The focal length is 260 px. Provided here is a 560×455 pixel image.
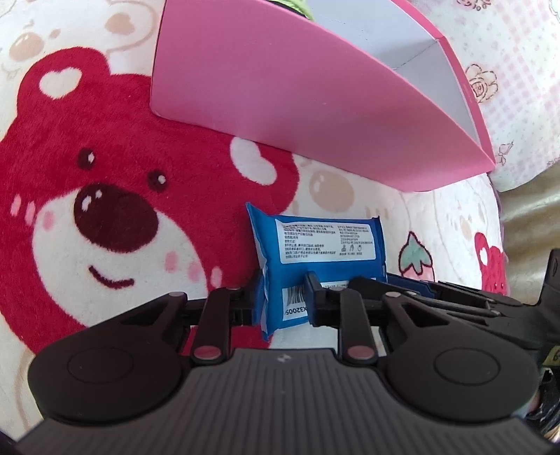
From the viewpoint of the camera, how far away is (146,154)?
0.485ft

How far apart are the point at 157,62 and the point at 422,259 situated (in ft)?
0.966

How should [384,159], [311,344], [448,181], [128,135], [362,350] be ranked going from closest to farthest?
[362,350]
[128,135]
[311,344]
[384,159]
[448,181]

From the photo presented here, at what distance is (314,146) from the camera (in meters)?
0.195

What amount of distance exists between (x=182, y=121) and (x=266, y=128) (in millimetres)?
60

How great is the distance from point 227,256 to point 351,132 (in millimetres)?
117

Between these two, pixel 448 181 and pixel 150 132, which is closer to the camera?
pixel 150 132

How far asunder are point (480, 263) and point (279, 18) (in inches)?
17.24

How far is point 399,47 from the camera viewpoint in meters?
0.278

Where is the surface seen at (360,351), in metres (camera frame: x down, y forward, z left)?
(0.036, 0.060, -0.021)

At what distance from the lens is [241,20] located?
0.286 feet

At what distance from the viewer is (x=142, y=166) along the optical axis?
145 mm

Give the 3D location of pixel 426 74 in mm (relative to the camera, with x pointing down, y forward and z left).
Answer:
(-188, 271, -191)

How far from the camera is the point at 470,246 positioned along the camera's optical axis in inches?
12.81

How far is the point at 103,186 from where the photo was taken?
129mm

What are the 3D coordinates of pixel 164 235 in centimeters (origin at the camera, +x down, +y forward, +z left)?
(1.1, 14.3, 6.9)

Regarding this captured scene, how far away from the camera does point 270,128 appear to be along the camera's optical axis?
17.4 centimetres

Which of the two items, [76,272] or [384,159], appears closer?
[76,272]

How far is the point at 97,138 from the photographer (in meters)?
0.132

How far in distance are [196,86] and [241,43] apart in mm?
43

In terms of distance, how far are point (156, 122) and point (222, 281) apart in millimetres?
116

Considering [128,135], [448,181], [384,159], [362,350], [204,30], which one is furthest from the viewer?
[448,181]

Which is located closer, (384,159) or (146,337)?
(146,337)
